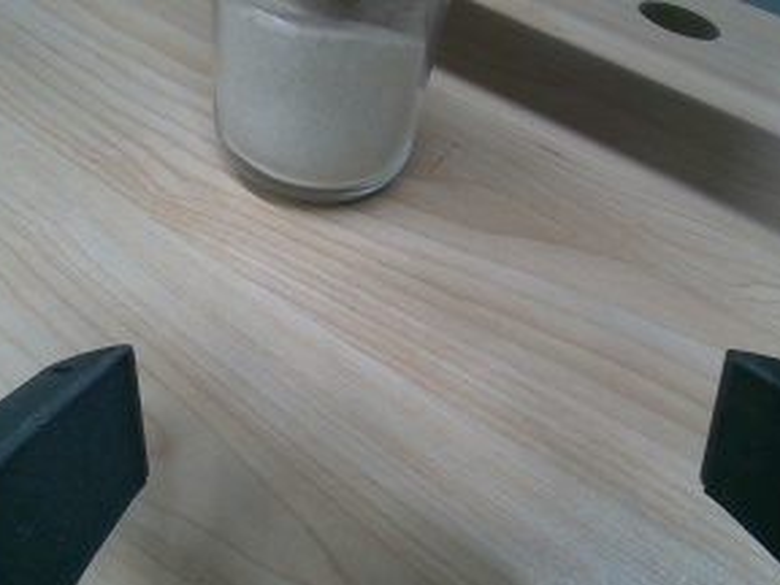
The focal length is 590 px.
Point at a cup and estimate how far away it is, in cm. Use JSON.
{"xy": [323, 93], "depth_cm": 16.5}
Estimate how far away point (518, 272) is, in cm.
19.4
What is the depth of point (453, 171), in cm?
22.5
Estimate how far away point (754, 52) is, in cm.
37.3
